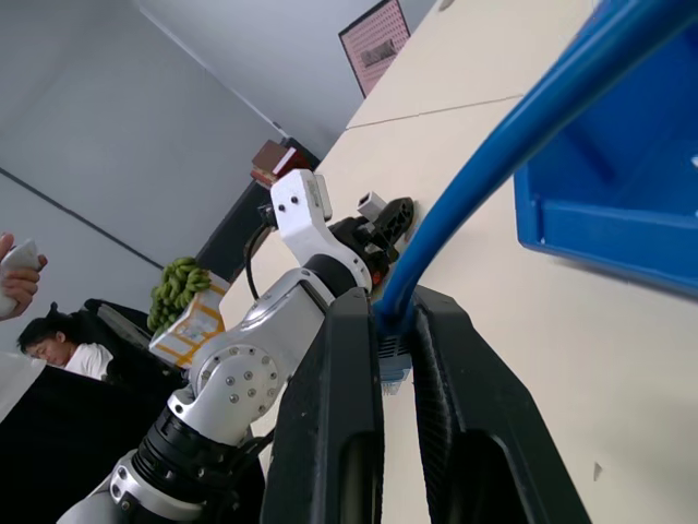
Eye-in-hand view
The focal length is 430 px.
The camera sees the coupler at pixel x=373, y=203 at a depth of 42.2 cm.
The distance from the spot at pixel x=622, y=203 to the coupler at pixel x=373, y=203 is 23.1 cm.
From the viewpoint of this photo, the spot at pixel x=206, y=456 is 26.1 cm away.
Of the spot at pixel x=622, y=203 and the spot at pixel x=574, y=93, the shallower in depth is the spot at pixel x=574, y=93.
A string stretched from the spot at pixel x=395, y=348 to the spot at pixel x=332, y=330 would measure 2.0 cm.
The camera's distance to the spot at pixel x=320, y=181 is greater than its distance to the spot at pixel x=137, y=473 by 8.9 cm.
